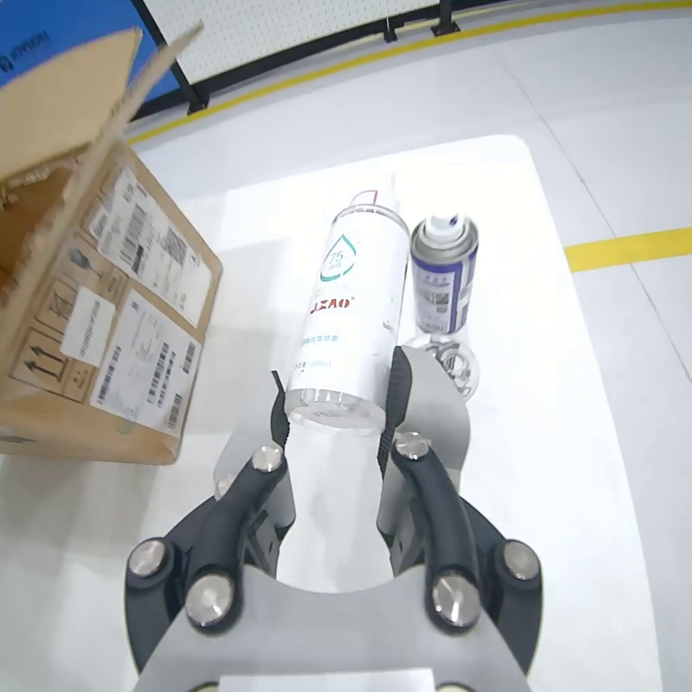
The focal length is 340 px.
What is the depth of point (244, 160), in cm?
161.6
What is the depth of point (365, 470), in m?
0.263
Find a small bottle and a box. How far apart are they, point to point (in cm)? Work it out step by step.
Small bottle: at (339, 380), depth ≈ 10.8 cm
Box: at (67, 284), depth ≈ 21.3 cm
Gap in the image plane ≈ 18.8 cm
Depth gap = 21.3 - 10.8 = 10.5 cm
Distance = √(gap in the image plane² + depth gap²) = √(18.8² + 10.5²) = 21.5 cm
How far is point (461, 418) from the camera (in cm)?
9.0
